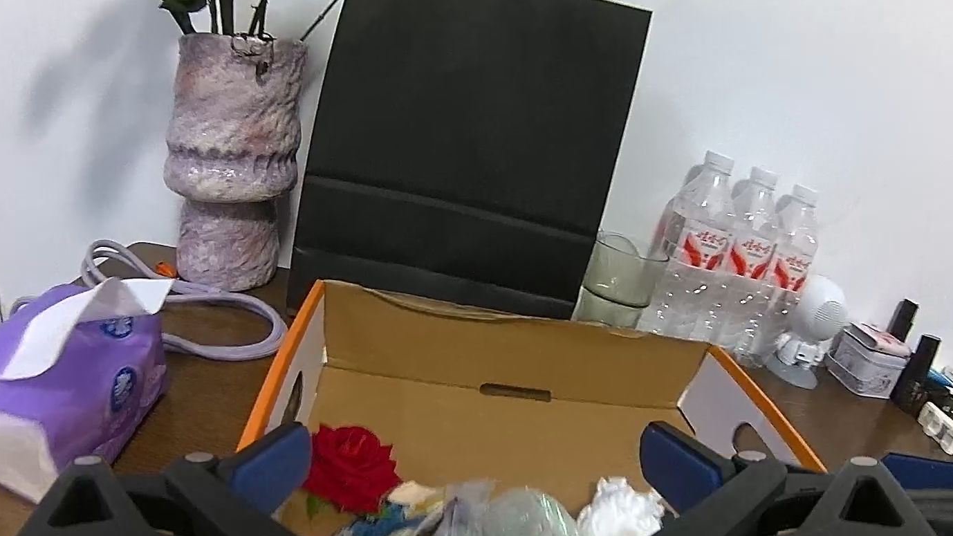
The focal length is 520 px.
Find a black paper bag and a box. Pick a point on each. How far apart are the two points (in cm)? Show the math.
Black paper bag: pixel (470, 122), depth ≈ 40.0 cm
Box: pixel (470, 394), depth ≈ 39.5 cm
Offset across the image ≈ 21.5 cm
Depth offset = 40.0 − 39.5 = 0.5 cm
Straight-line distance = √(offset across the image² + depth offset²) = √(21.5² + 0.5²) = 21.5 cm
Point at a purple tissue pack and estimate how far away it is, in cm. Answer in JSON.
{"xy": [113, 372], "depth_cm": 22.7}
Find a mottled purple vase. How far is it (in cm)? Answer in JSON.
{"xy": [232, 138], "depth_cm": 38.3}
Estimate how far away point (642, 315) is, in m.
0.536
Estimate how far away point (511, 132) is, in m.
0.403
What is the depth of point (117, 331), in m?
0.254
